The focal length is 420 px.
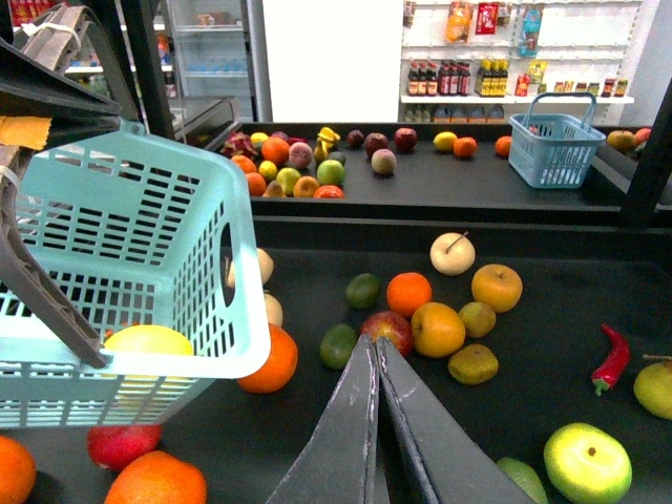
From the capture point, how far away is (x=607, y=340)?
0.69 metres

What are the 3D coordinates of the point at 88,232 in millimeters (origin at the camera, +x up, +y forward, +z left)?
(31, 530, 316)

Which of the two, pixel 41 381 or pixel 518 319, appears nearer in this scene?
pixel 41 381

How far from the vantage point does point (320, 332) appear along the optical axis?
0.73m

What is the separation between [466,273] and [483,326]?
8.15 inches

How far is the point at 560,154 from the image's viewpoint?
115.4 centimetres

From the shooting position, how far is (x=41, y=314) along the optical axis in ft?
0.75

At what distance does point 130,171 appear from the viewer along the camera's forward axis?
0.49m

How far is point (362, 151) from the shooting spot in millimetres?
1500

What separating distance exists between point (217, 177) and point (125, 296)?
219 millimetres

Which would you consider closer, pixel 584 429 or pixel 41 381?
pixel 41 381

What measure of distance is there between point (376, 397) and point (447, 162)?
1401 mm

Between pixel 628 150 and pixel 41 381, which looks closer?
pixel 41 381

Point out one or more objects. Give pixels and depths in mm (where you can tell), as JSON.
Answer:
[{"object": "table", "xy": [526, 425]}, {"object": "lemon", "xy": [473, 363], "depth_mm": 609}, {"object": "orange-yellow fruit", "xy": [437, 328], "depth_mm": 643}]

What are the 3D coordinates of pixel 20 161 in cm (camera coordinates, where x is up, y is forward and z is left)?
(5.1, 21.9, 16.7)

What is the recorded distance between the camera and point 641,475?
49.8 centimetres

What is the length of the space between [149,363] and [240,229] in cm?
17.5

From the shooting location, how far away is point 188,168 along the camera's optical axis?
1.630 feet
